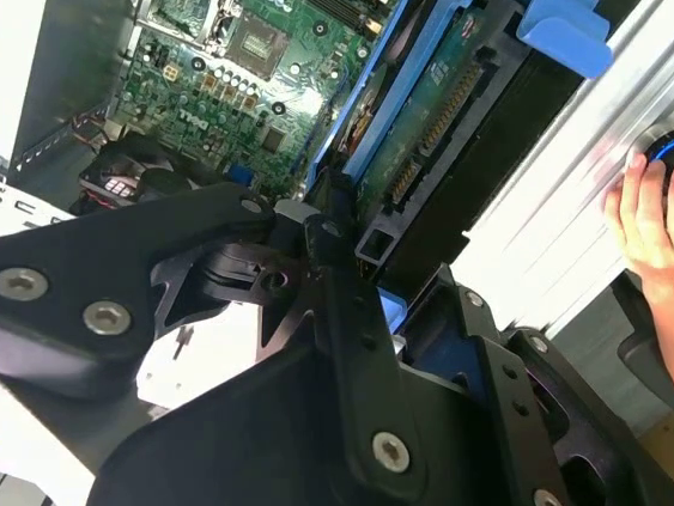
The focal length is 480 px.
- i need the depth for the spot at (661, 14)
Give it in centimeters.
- 38.3cm
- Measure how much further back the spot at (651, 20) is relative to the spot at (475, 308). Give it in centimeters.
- 26.5cm
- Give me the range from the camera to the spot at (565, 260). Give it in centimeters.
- 51.6cm
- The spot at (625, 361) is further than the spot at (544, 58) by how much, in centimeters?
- 55.7cm
